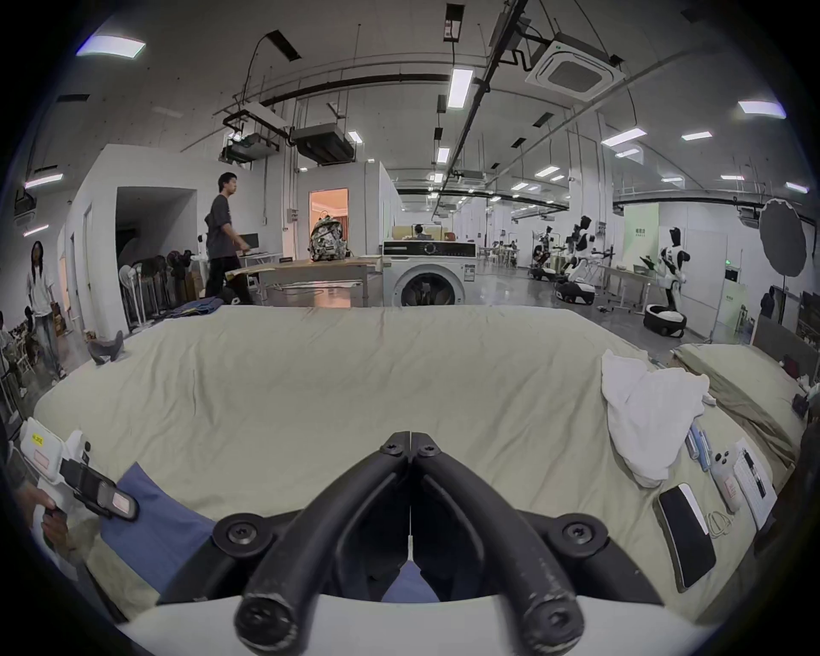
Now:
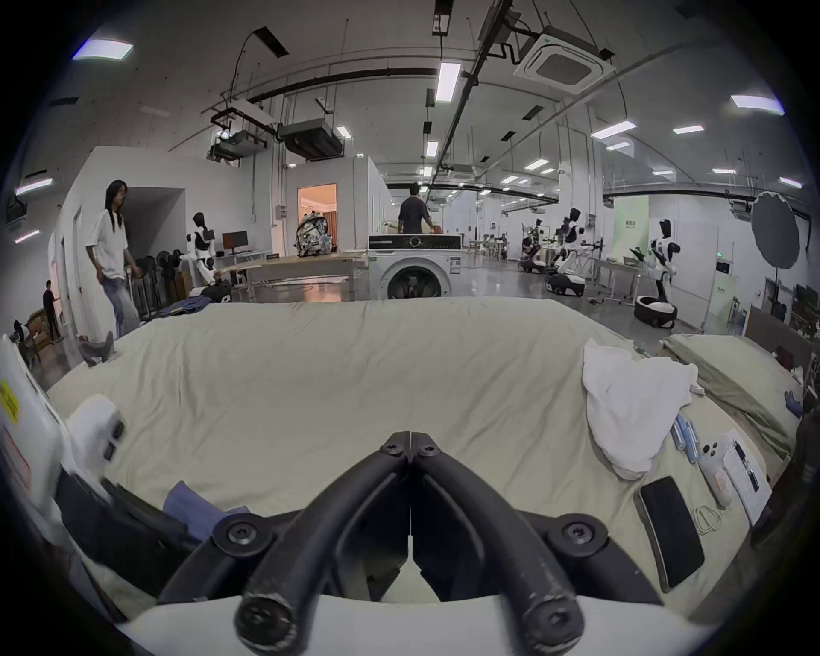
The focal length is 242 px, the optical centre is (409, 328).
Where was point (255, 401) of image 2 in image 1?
[275, 408]
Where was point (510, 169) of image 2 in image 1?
[520, 176]
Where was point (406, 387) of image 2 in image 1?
[432, 397]
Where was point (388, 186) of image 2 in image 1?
[399, 191]
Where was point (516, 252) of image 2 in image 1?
[526, 259]
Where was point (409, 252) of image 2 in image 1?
[424, 259]
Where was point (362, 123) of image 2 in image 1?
[373, 128]
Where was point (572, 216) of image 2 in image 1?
[583, 224]
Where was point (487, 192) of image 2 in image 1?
[497, 199]
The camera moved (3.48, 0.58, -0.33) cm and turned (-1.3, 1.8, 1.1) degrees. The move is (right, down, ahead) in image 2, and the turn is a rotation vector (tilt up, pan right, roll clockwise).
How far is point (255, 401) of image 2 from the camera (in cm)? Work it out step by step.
Match in image 1: (275, 408)
Lens distortion: too large to triangulate
Depth ~ 37.0 cm
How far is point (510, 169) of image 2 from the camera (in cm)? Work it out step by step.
Match in image 1: (520, 176)
Lens distortion: too large to triangulate
Depth ~ 647.9 cm
